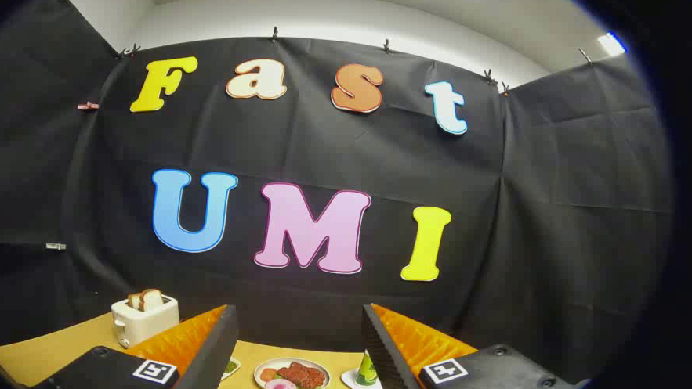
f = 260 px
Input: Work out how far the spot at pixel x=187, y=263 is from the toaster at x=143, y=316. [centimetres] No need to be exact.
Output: 31 cm
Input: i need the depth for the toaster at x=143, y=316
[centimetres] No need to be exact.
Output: 43 cm
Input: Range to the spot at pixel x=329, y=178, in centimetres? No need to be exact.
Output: 83 cm
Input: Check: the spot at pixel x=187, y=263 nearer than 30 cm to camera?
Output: no
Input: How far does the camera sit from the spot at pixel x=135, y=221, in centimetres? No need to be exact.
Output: 70 cm
